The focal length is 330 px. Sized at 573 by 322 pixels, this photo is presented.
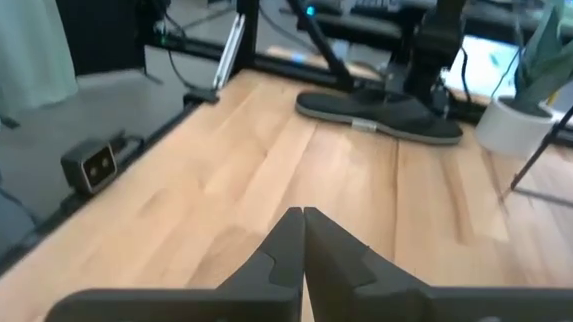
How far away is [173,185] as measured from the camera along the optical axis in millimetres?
389

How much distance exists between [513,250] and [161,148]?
1.494 feet

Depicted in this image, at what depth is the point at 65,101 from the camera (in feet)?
6.66

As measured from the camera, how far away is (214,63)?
0.71m

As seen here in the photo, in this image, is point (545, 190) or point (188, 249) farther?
point (545, 190)

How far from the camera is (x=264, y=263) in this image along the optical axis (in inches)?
2.66

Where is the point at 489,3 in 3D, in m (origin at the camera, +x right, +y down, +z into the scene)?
(0.526, -0.409, 0.858)

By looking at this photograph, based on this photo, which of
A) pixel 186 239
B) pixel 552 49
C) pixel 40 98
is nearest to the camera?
pixel 186 239

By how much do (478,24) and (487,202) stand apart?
1.895ft

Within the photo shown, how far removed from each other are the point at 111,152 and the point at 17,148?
1728 mm

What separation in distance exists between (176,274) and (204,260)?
0.094 feet

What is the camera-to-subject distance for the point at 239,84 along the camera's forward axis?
64.0 cm

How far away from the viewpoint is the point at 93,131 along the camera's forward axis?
1815mm

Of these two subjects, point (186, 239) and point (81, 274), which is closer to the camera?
point (81, 274)

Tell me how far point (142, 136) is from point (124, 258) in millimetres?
202

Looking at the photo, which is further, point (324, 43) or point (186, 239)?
point (324, 43)

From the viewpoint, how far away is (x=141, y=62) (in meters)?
2.46

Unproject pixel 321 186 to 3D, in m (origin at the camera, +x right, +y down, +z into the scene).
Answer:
(0.045, 0.033, 0.425)

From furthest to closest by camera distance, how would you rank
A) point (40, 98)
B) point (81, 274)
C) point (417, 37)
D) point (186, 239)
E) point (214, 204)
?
point (40, 98) → point (417, 37) → point (214, 204) → point (186, 239) → point (81, 274)

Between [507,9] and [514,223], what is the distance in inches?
26.74

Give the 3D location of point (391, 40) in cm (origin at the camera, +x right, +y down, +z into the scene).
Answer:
(27.8, -32.1, 87.5)

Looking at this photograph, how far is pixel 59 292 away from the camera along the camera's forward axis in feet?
0.88

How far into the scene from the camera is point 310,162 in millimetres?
464
